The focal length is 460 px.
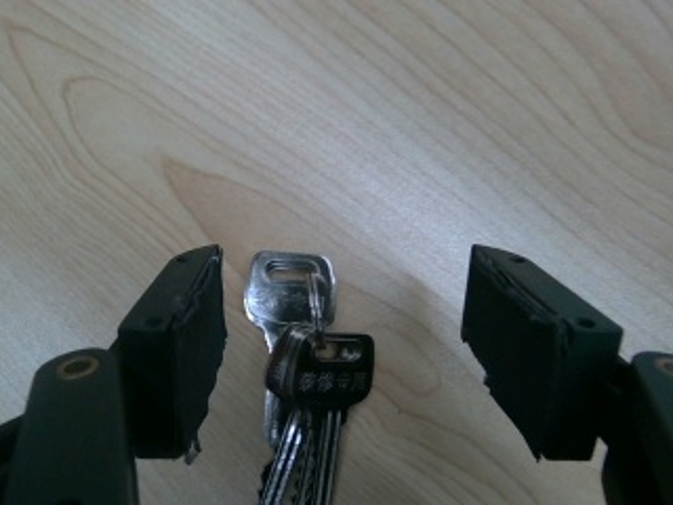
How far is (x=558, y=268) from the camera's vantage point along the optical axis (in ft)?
0.438

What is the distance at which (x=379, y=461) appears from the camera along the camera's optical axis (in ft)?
0.411

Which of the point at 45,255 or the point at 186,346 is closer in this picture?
the point at 186,346

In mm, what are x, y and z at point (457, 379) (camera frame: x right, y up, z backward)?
(33, -35, -129)

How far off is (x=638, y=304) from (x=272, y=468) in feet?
0.363

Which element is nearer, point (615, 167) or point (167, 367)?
point (167, 367)

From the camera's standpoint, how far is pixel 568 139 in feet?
0.454

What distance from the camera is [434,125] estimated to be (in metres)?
0.138

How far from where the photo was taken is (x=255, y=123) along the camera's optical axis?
13.7 centimetres

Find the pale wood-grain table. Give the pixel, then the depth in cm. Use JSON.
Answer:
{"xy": [514, 127], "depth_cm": 13.9}

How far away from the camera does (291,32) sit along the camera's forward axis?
0.141m

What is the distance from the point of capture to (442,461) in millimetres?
126

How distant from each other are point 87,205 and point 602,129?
0.155m

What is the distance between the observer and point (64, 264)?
130 mm

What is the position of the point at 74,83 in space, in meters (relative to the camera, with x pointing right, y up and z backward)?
(-0.082, 0.053, -0.137)

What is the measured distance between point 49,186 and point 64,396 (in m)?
0.099

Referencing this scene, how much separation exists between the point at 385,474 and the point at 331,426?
2.1 centimetres
